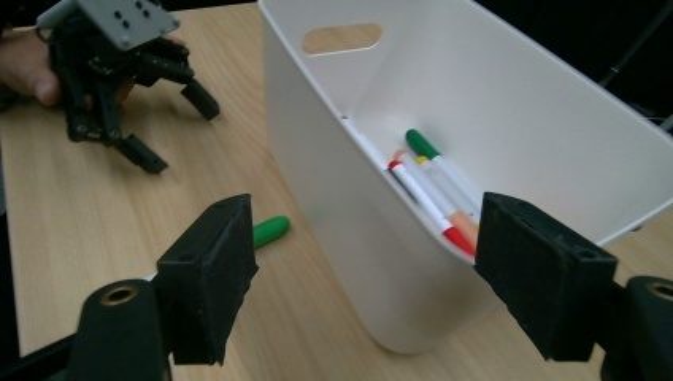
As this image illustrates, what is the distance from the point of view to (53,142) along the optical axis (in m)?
0.319

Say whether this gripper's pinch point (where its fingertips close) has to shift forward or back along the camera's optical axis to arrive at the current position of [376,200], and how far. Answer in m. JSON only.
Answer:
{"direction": "forward", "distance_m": 0.055}

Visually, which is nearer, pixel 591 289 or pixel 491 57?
pixel 591 289

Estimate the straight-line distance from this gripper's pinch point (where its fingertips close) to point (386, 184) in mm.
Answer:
44

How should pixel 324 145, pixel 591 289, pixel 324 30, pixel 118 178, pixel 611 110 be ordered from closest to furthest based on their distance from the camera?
pixel 591 289 → pixel 324 145 → pixel 611 110 → pixel 118 178 → pixel 324 30

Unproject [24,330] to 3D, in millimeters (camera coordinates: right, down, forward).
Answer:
(-200, 90, 221)

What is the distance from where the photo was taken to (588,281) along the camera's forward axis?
0.064 m

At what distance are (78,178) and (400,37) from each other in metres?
0.323

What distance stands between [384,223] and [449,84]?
0.220m

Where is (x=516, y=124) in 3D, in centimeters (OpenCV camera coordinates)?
(15.0, -5.5, 28.5)

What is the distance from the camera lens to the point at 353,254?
0.223 metres

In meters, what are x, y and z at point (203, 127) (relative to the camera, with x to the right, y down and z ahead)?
(-0.138, -0.066, 0.360)

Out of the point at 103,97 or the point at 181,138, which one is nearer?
the point at 103,97

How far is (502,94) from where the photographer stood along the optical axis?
28.9 centimetres

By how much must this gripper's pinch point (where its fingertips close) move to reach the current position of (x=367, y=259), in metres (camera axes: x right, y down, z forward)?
(0.010, 0.034, 0.092)

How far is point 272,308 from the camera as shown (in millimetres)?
254

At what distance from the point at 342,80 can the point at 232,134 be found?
0.126 meters

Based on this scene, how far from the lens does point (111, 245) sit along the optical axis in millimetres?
265

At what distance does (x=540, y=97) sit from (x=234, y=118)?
0.952ft

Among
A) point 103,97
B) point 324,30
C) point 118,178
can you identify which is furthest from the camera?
point 324,30

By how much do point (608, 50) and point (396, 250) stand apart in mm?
2243

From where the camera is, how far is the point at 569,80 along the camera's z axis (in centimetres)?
24.1

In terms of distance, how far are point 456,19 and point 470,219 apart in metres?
0.178

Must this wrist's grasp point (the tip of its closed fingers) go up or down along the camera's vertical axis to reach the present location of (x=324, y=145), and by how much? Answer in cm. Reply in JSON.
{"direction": "up", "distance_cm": 3.3}

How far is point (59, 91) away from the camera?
0.265 metres

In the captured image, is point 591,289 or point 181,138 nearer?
point 591,289

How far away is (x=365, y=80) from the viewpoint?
36.2 cm
